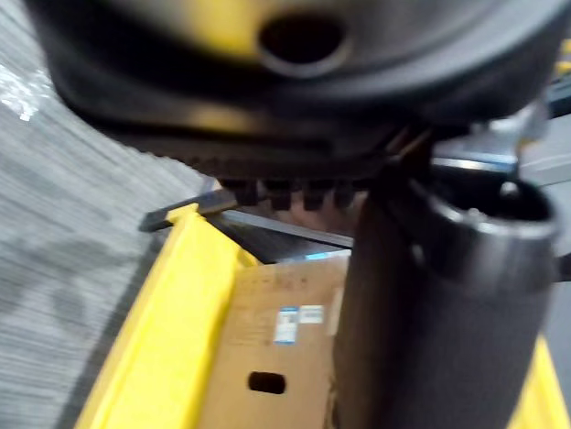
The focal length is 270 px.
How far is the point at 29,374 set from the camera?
520 mm

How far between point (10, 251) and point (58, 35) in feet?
2.304

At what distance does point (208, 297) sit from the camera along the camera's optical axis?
590 mm

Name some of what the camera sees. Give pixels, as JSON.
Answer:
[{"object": "cardboard box", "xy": [287, 361]}]

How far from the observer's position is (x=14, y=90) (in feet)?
1.917

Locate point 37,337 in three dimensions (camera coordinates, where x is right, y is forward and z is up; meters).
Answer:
(-0.483, 0.543, -0.241)

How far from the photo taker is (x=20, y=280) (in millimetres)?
540

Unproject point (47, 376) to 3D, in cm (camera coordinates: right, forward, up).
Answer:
(-46.9, 54.1, -31.8)

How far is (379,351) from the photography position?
0.058 m

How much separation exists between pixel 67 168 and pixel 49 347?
37.7 cm

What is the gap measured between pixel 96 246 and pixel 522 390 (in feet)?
2.549

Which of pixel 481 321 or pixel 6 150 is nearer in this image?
pixel 481 321

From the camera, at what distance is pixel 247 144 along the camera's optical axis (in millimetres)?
56

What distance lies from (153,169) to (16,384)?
1.797 feet

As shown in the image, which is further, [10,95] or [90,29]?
[10,95]

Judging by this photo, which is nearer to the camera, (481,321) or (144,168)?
(481,321)

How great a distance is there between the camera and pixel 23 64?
602mm

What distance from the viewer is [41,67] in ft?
2.081
